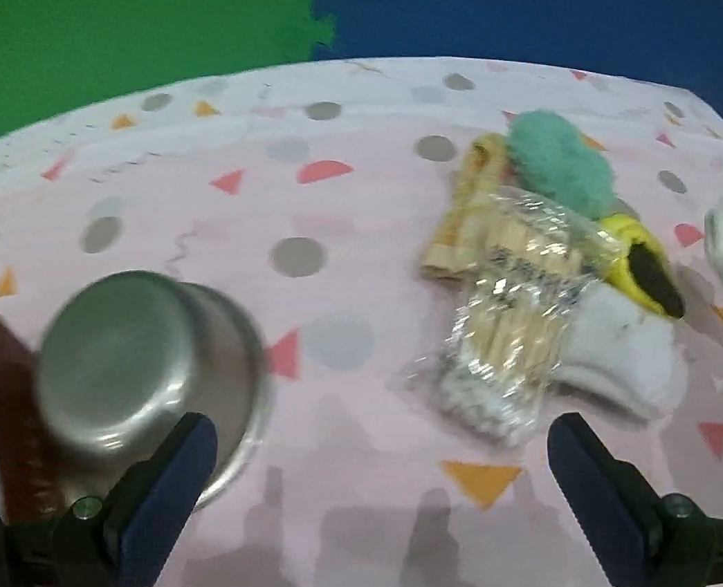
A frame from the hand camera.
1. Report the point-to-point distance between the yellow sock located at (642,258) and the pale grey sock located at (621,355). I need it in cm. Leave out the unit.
6.6
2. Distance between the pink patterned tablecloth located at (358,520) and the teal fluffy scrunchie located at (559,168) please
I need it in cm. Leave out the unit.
21.4
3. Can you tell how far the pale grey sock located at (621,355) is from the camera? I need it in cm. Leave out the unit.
17.8
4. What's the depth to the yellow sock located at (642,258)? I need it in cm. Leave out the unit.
20.4
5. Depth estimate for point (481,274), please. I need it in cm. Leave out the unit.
18.7
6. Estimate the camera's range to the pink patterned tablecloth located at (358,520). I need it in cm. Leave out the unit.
16.0
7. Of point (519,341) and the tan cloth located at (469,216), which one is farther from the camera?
tan cloth located at (469,216)
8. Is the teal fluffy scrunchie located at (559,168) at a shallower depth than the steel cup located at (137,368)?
no
